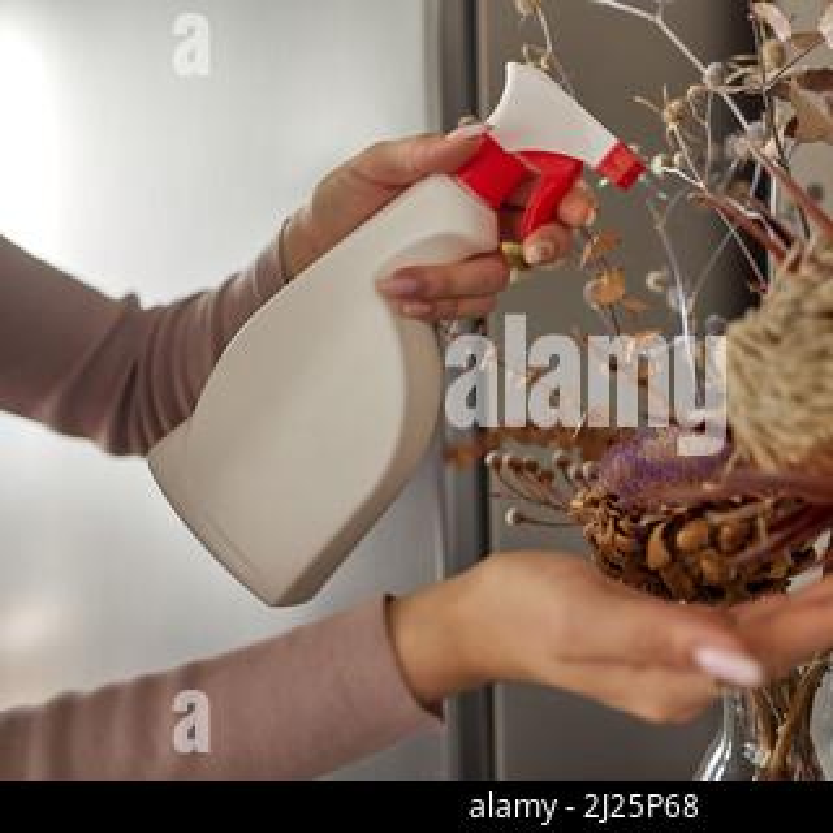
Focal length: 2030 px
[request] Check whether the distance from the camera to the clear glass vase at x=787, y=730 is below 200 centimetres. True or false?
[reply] true
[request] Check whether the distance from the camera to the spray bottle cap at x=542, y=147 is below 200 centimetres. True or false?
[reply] true
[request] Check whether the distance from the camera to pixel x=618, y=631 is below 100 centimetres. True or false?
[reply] true
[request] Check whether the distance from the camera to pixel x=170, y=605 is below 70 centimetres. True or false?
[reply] false
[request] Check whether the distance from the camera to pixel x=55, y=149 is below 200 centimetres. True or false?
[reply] true
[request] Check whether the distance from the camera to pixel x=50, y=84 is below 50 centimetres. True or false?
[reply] false
